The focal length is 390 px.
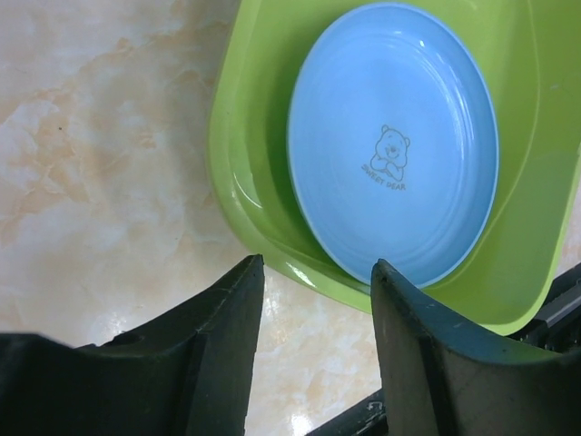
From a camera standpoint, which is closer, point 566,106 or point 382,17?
point 382,17

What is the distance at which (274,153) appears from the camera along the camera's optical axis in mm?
253

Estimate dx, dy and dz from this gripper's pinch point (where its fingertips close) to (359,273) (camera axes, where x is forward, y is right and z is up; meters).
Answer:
(0.103, 0.036, -0.017)

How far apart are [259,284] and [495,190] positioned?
251 mm

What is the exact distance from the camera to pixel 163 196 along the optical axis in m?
0.226

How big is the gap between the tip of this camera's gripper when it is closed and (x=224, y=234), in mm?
106

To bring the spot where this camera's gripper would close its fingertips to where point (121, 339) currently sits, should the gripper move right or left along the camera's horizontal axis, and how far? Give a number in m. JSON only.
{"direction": "left", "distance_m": 0.042}

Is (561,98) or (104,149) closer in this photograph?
(104,149)

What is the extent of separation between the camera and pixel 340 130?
26.9 cm

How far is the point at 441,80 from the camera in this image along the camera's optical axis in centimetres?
30.0

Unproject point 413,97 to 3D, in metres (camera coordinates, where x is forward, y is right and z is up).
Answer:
(0.296, 0.095, 0.092)

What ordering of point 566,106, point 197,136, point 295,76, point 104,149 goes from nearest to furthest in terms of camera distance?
1. point 104,149
2. point 197,136
3. point 295,76
4. point 566,106

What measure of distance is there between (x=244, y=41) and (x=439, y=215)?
0.217m

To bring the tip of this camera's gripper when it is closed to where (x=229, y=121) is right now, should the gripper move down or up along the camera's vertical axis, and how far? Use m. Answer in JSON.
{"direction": "up", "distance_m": 0.058}

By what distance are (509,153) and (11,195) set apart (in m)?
0.363

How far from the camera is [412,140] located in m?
0.299

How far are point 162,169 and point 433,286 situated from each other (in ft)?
0.707

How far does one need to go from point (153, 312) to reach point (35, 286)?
5.8 cm

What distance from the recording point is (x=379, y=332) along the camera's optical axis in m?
0.125

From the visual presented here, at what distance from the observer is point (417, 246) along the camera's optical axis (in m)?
0.300

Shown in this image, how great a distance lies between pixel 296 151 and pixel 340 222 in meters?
0.061

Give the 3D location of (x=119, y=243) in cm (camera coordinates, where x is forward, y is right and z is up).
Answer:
(21.6, -9.2, -1.4)

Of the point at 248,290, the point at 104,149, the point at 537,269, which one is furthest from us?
the point at 537,269

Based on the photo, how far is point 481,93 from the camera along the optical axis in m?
0.304

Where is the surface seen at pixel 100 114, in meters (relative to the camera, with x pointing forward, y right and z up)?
(0.209, -0.099, 0.054)

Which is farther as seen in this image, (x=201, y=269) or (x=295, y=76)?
(x=295, y=76)

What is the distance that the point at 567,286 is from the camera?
0.451 m
